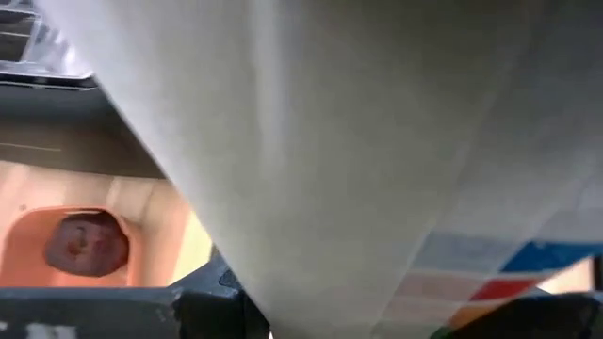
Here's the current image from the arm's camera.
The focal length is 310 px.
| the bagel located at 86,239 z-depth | 266 millimetres |
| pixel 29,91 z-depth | 189 millimetres |
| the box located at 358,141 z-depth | 51 millimetres |
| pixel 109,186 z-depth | 347 millimetres |
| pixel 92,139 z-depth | 230 millimetres |
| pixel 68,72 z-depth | 189 millimetres |
